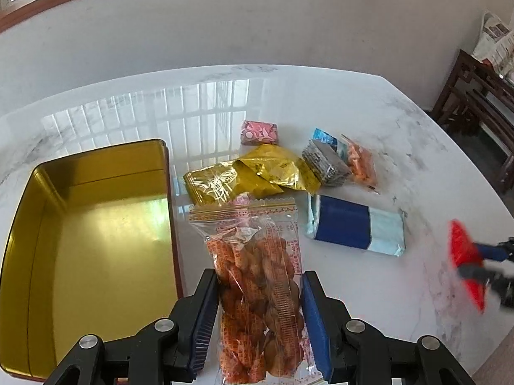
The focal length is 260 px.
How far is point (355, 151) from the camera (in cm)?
33.1
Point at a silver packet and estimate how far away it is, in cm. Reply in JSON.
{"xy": [323, 162], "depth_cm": 30.0}
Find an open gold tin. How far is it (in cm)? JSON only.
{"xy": [89, 244], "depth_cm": 22.8}
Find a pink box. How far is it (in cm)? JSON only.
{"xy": [258, 133], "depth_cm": 33.6}
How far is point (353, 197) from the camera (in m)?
0.313
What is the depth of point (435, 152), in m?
0.424
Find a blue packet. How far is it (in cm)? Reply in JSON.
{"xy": [355, 225], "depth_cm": 25.9}
